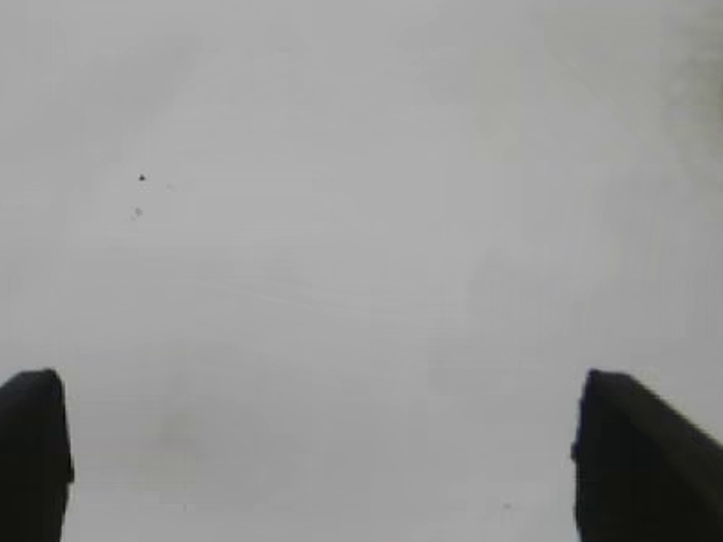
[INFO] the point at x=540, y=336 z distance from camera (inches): 15.8
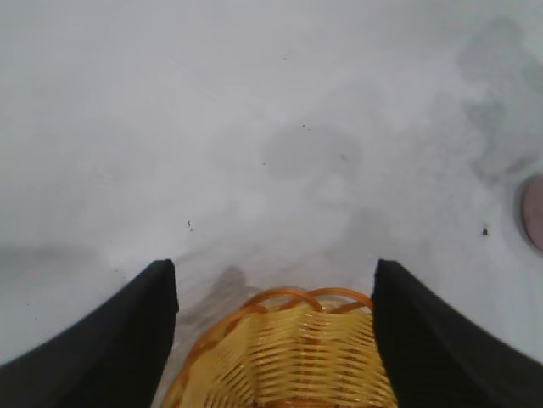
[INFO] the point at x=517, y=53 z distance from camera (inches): 14.3
